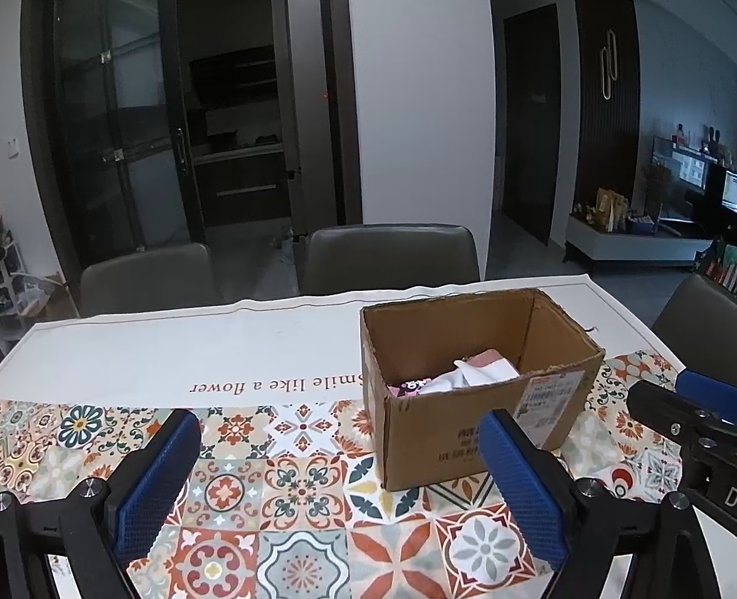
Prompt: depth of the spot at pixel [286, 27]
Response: Roughly 124 cm.

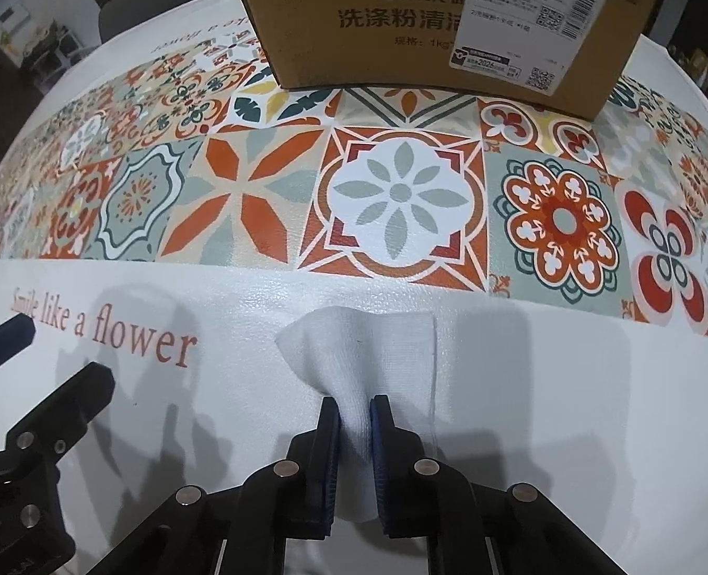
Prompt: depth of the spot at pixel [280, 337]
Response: Roughly 14 cm.

